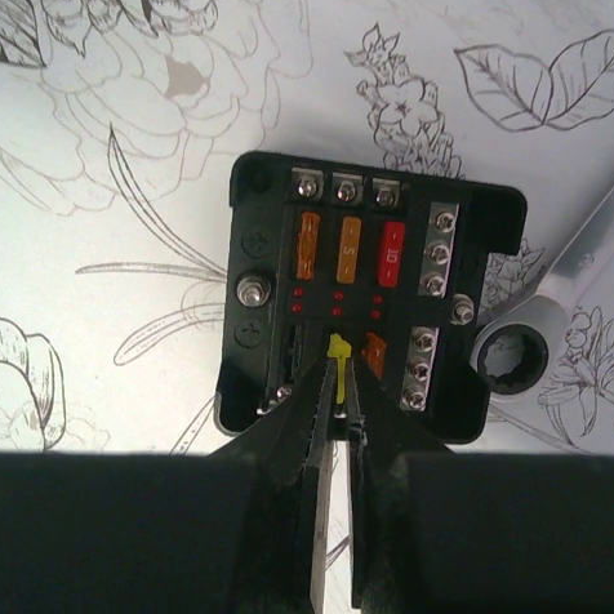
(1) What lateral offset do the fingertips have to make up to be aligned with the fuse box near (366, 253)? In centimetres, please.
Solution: 1.2 centimetres right
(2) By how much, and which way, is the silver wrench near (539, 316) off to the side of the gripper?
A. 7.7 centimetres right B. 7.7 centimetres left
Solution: A.
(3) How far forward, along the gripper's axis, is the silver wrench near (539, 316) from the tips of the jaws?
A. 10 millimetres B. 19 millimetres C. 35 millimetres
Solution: C.
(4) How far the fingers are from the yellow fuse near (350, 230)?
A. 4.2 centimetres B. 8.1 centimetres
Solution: A.
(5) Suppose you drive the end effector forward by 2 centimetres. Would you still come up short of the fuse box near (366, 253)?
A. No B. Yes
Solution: B.
